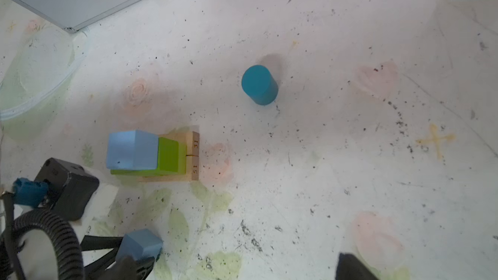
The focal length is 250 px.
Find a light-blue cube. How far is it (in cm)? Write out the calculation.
Pixel: (132, 148)
Edges: (132, 130), (132, 169)
Size in the image = 169 − 130 = 39 px
True size ≈ 3.0 cm
Distance = focal length × true size ÷ size in the image = 250 × 3.0 ÷ 39 = 19.2 cm
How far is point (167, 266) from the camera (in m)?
0.272
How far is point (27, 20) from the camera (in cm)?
48.7
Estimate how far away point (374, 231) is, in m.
0.207
